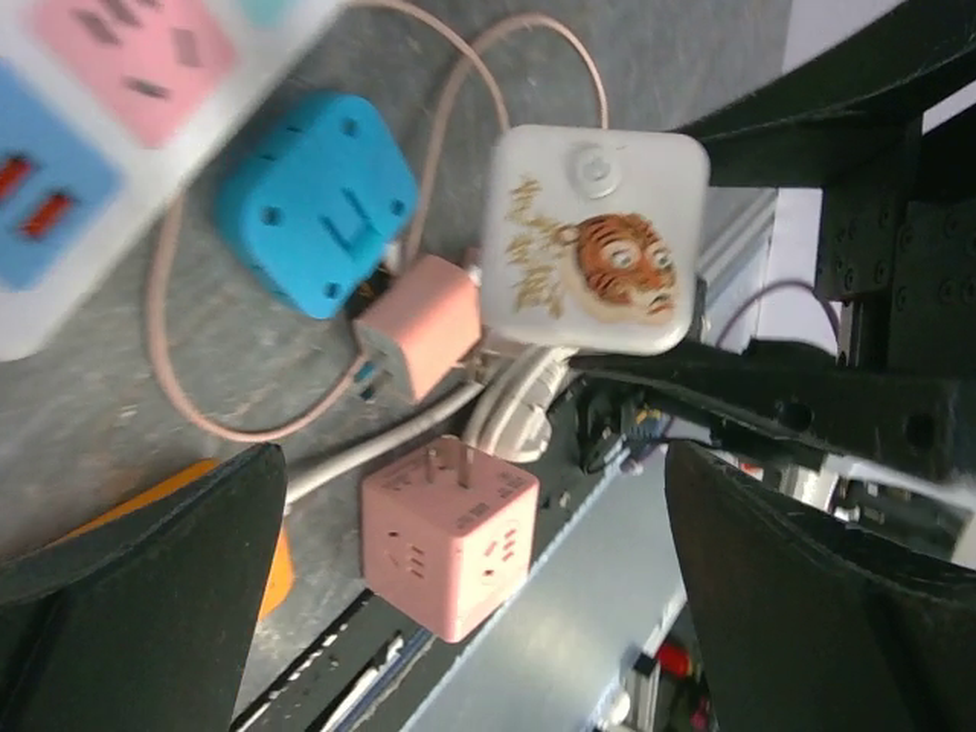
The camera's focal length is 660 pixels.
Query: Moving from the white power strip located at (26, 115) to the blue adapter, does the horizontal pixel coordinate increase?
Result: yes
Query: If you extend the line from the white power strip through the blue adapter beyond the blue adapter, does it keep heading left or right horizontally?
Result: right
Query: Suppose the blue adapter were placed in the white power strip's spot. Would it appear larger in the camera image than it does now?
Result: yes
